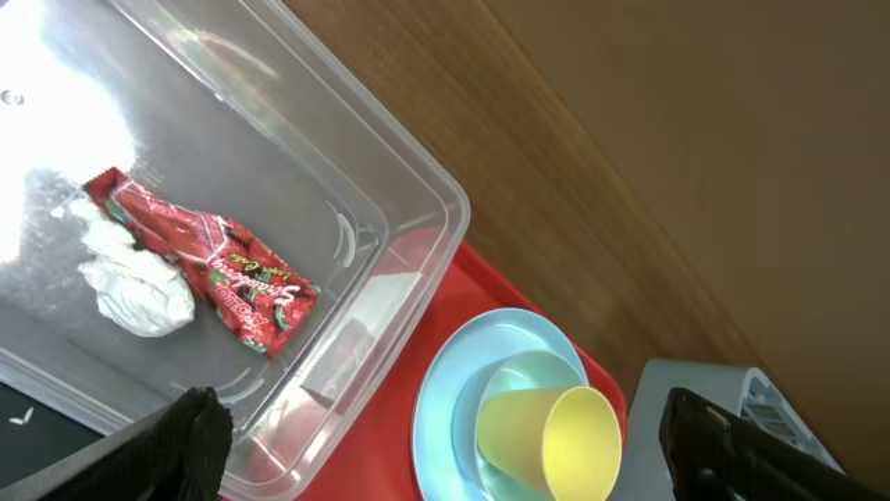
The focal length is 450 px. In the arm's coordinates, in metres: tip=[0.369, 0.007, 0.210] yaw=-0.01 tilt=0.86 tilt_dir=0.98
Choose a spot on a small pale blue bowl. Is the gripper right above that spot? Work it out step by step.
Small pale blue bowl: pixel (536, 368)
Going straight down, the gripper lands at: (248, 374)
Error right in the image ≈ 0.202 m
Error up in the image ≈ 0.005 m
Image right, in the arm's axes = (cos(yaw), sin(yaw)) = (cos(-0.01), sin(-0.01)) = (1.000, -0.010)
Image up, in the arm's axes = (-sin(yaw), cos(yaw)) = (0.010, 1.000)
Move = error right · image right + error up · image up = 0.202 · (1.000, -0.010) + 0.005 · (0.010, 1.000) = (0.202, 0.003) m
Target = tip + move = (0.369, 0.007) + (0.202, 0.003) = (0.571, 0.010) m
Length of the move = √(0.202² + 0.003²) = 0.202 m
Lined up (within 0.02 m)? 0.202 ≥ 0.02, so no
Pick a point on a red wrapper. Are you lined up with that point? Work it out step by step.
Red wrapper: pixel (242, 279)
Going straight down, the gripper lands at: (248, 374)
Error right in the image ≈ -0.012 m
Error up in the image ≈ 0.057 m
Image right, in the arm's axes = (cos(yaw), sin(yaw)) = (cos(-0.01), sin(-0.01)) = (1.000, -0.010)
Image up, in the arm's axes = (-sin(yaw), cos(yaw)) = (0.010, 1.000)
Move = error right · image right + error up · image up = -0.012 · (1.000, -0.010) + 0.057 · (0.010, 1.000) = (-0.011, 0.057) m
Target = tip + move = (0.369, 0.007) + (-0.011, 0.057) = (0.358, 0.064) m
Length of the move = √((-0.011)² + 0.057²) = 0.058 m
Lined up (within 0.02 m)? 0.058 ≥ 0.02, so no
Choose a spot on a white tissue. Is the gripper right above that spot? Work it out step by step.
White tissue: pixel (143, 294)
Going straight down, the gripper lands at: (248, 374)
Error right in the image ≈ -0.059 m
Error up in the image ≈ 0.040 m
Image right, in the arm's axes = (cos(yaw), sin(yaw)) = (cos(-0.01), sin(-0.01)) = (1.000, -0.010)
Image up, in the arm's axes = (-sin(yaw), cos(yaw)) = (0.010, 1.000)
Move = error right · image right + error up · image up = -0.059 · (1.000, -0.010) + 0.040 · (0.010, 1.000) = (-0.059, 0.041) m
Target = tip + move = (0.369, 0.007) + (-0.059, 0.041) = (0.310, 0.048) m
Length of the move = √((-0.059)² + 0.041²) = 0.072 m
Lined up (within 0.02 m)? 0.072 ≥ 0.02, so no
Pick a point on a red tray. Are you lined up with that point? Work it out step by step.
Red tray: pixel (366, 472)
Going straight down, the gripper lands at: (248, 374)
Error right in the image ≈ 0.082 m
Error up in the image ≈ -0.064 m
Image right, in the arm's axes = (cos(yaw), sin(yaw)) = (cos(-0.01), sin(-0.01)) = (1.000, -0.010)
Image up, in the arm's axes = (-sin(yaw), cos(yaw)) = (0.010, 1.000)
Move = error right · image right + error up · image up = 0.082 · (1.000, -0.010) + (-0.064) · (0.010, 1.000) = (0.081, -0.065) m
Target = tip + move = (0.369, 0.007) + (0.081, -0.065) = (0.450, -0.058) m
Length of the move = √(0.081² + (-0.065)²) = 0.104 m
Lined up (within 0.02 m)? 0.104 ≥ 0.02, so no
